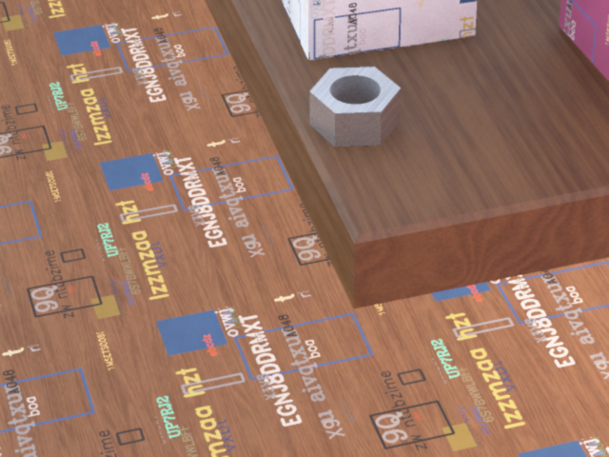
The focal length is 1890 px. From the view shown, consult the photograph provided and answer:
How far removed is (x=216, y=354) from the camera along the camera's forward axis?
1883mm

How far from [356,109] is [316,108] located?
0.050ft

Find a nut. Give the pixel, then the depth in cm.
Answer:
[355,107], 60.6 cm

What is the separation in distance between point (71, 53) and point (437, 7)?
5.563 feet

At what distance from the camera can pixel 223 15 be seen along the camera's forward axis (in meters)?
0.71

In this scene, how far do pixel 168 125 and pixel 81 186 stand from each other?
5.77 inches

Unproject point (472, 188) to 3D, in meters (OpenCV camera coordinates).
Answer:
(0.053, -0.013, 0.595)

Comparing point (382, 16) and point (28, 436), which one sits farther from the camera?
point (28, 436)

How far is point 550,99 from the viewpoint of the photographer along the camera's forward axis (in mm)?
633

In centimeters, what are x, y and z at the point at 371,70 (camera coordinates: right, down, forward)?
(2.2, -5.2, 62.2)

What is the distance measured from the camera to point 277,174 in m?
2.11

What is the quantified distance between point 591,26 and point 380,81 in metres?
0.08

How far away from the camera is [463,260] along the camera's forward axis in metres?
0.59

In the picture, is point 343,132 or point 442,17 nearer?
point 343,132

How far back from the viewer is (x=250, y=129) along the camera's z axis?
85.93 inches

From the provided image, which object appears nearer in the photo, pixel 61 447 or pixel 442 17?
pixel 442 17

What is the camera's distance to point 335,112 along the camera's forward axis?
604 millimetres

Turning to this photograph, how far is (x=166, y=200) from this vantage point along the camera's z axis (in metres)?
2.08
